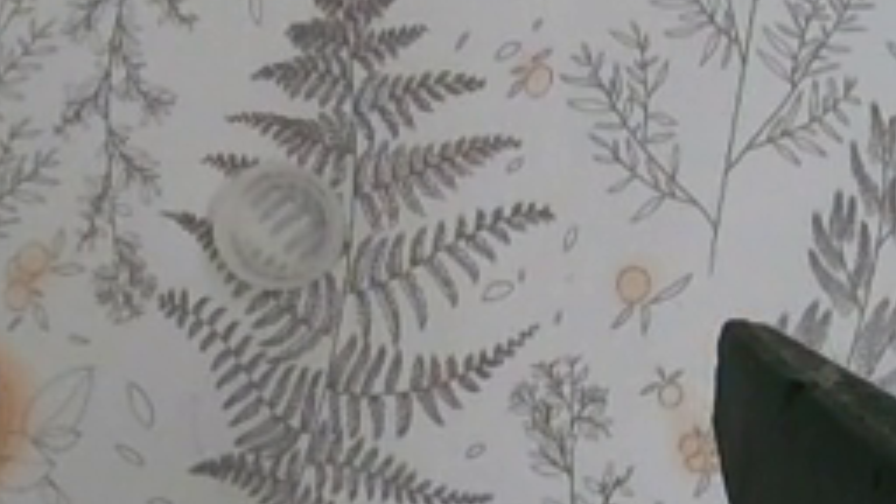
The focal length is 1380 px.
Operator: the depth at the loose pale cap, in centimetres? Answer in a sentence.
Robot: From the lens, the loose pale cap is about 36.1 cm away.
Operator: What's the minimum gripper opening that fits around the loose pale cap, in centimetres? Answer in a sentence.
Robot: A grasp on the loose pale cap requires a jaw opening of about 3.6 cm.
